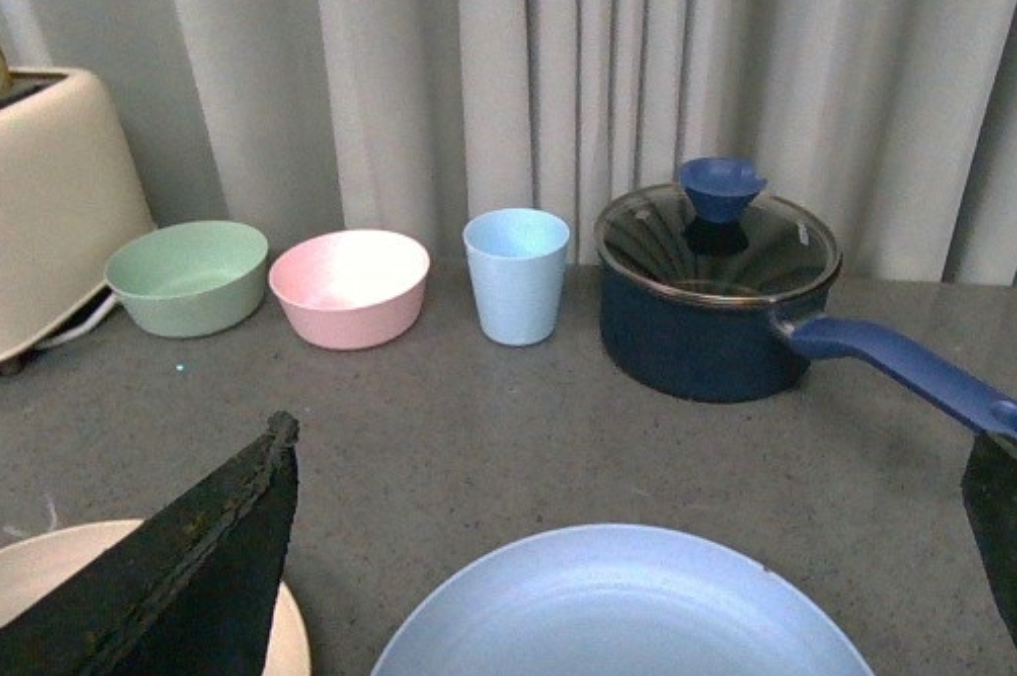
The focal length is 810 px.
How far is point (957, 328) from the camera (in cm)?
62.9
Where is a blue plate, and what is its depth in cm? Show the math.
Position in the image: (616, 646)
Edges: (394, 636), (845, 636)
Size in pixels = 845 − 394 = 451 px
Actual size ≈ 20.0 cm
Depth = focal length × actual size ÷ size in pixels = 810 × 20.0 ÷ 451 = 35.9 cm
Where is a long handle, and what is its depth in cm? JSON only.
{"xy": [920, 377], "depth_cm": 41.8}
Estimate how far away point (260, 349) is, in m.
0.59
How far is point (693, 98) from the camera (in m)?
0.61
